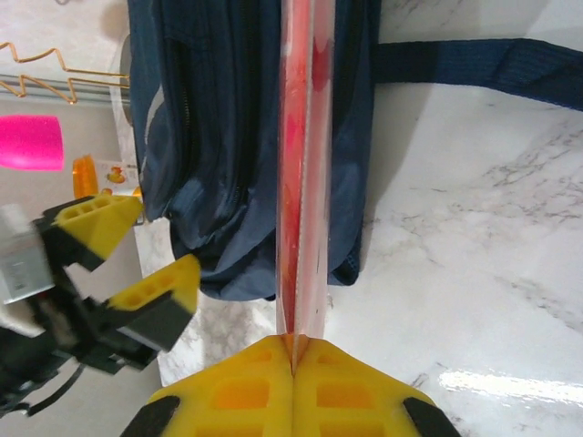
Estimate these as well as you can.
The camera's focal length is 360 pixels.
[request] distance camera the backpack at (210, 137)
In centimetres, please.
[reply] About 20.1 cm.
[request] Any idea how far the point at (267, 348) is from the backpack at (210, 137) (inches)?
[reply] About 5.7 in.
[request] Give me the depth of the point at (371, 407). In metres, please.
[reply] About 0.064 m.
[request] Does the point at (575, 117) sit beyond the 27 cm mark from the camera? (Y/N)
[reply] N.
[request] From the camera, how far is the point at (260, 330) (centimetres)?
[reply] About 40.7 cm.
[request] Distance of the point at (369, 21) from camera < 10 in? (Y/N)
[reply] Y.
